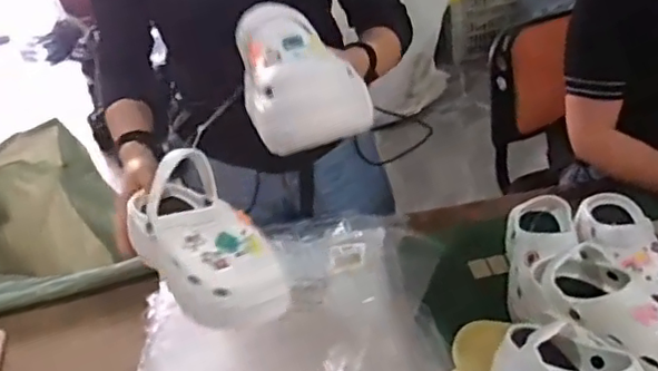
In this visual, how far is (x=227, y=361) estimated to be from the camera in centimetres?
89.6

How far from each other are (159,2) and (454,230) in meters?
0.606

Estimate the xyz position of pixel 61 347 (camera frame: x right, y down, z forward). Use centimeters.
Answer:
(-52.5, 31.7, 133.9)

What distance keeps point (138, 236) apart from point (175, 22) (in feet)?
1.267

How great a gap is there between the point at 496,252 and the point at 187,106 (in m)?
0.574

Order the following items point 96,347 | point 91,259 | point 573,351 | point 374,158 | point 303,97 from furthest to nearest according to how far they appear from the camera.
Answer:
point 91,259, point 96,347, point 374,158, point 573,351, point 303,97

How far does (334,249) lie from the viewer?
104.7cm

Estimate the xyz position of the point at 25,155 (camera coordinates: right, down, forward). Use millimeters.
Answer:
(-616, -62, 1372)

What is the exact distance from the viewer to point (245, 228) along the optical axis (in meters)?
0.820

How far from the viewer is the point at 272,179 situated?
1.134m

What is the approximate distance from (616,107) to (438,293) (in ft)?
1.698

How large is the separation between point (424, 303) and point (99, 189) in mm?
731

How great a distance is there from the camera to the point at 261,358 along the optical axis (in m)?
0.904

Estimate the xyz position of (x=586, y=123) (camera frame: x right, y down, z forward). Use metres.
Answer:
(0.505, -0.122, 1.265)

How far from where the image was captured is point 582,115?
4.152ft

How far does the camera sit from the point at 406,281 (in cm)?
102.3

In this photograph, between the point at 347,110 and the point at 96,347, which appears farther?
the point at 96,347

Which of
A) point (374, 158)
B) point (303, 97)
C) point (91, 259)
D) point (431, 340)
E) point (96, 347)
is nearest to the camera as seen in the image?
point (303, 97)

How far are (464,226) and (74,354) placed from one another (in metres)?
0.818

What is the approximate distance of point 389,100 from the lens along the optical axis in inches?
108.19

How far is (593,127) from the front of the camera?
4.114ft

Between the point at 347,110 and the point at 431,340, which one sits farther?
the point at 431,340

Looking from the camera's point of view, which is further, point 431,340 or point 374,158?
point 374,158
